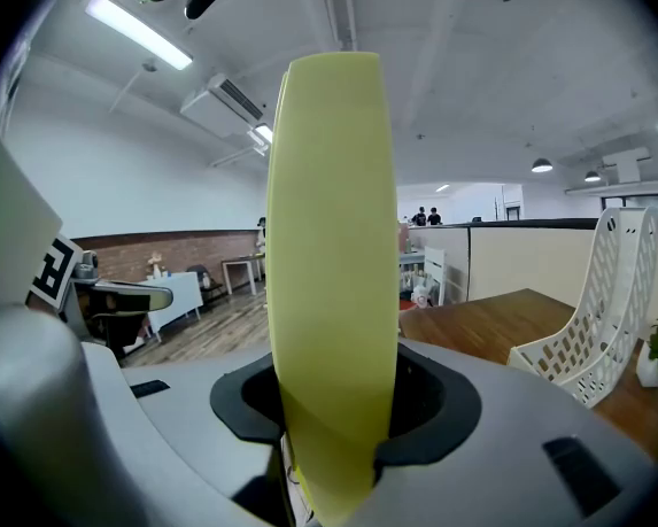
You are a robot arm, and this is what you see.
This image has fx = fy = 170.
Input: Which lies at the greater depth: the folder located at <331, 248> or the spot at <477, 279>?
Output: the spot at <477, 279>
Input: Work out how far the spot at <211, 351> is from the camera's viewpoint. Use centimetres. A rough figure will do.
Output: 156 cm
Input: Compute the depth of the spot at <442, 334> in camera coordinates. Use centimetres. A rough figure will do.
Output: 40 cm
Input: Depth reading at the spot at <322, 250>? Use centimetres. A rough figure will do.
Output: 6 cm
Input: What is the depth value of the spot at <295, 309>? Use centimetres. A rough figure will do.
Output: 6 cm
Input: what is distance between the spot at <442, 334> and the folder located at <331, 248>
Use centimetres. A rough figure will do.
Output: 50 cm
